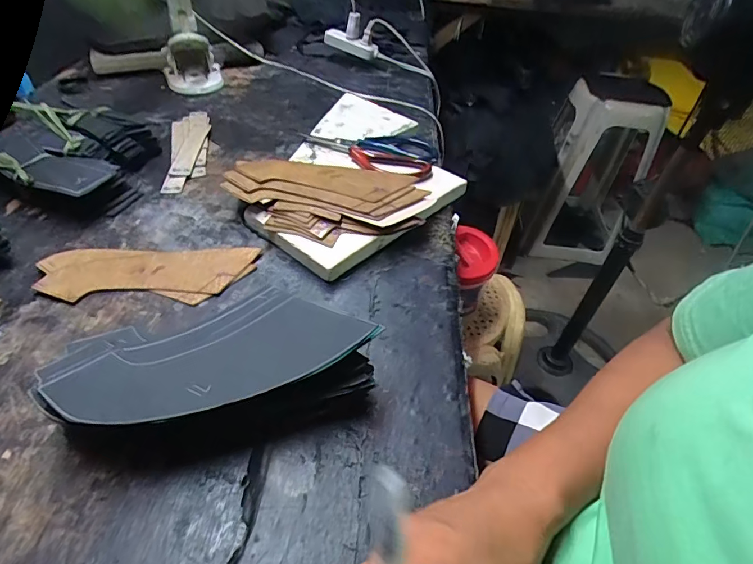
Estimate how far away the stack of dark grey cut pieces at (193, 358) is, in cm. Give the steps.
Opposite edges: (43, 402), (356, 316)
True span ≈ 22.6 cm
Apparent span = √((356 - 43)² + (402 - 316)²) = 325 px
Focal length ≈ 440 px
Depth = focal length × true span / apparent span = 440 × 22.6 / 325 = 30.6 cm
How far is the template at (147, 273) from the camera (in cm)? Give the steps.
Opposite edges: (36, 268), (256, 266)
True span ≈ 20.5 cm
Apparent span = √((256 - 36)² + (268 - 266)²) = 220 px
Depth = focal length × true span / apparent span = 440 × 20.5 / 220 = 41.0 cm
